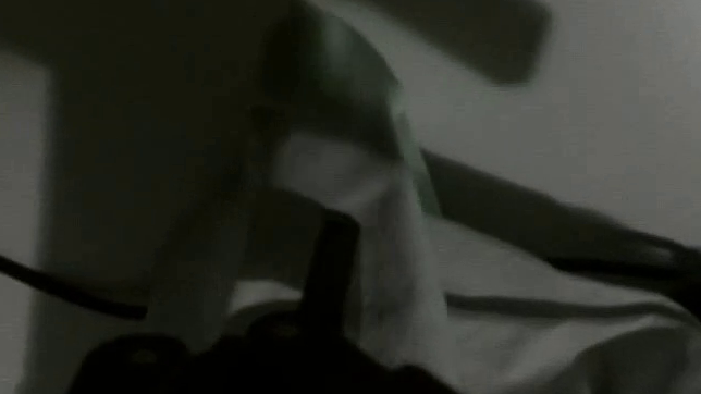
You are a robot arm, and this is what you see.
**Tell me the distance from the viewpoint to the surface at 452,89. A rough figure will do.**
19 cm

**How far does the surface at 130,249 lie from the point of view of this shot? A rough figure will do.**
22 cm

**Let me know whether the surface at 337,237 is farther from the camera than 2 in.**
yes

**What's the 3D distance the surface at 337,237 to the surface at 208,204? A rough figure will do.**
7 cm

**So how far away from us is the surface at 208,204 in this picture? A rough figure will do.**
21 cm

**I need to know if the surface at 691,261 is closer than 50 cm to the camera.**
yes

